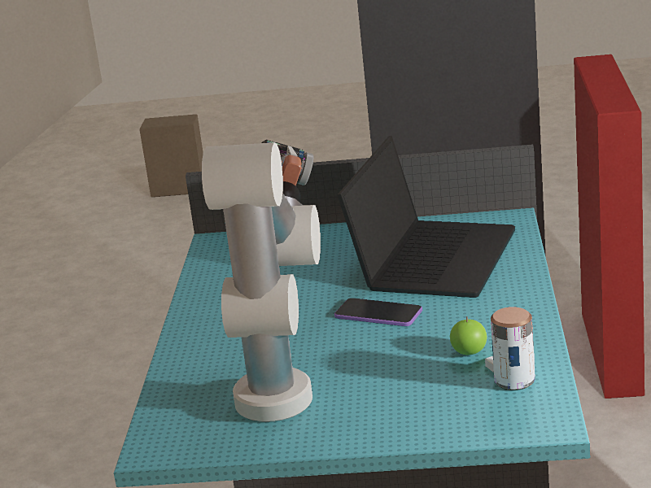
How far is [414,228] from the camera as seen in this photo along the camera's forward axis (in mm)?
2823

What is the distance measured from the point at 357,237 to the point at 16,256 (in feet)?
10.110

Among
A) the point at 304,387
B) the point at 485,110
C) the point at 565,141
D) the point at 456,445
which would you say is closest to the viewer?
the point at 456,445

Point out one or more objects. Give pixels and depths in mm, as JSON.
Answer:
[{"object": "laptop", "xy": [412, 241], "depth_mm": 2757}, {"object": "can", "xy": [513, 348], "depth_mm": 2175}]

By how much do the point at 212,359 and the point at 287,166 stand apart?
1.229 ft

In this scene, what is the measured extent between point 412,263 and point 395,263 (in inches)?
1.26

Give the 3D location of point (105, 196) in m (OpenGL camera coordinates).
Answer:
(-0.948, 0.205, -5.881)

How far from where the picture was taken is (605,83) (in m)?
3.827

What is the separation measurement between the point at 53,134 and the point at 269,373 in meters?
4.777

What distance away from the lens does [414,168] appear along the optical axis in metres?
2.926

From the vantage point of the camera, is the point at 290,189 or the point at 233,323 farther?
the point at 290,189

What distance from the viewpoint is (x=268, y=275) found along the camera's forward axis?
2.129 metres

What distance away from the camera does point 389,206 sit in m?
2.730

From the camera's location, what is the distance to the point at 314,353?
7.864 ft

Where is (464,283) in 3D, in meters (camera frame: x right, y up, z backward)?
(0.260, -0.074, -2.562)

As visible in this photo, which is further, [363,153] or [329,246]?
[363,153]

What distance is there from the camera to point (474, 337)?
7.549 ft

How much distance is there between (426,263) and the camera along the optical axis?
8.722 ft
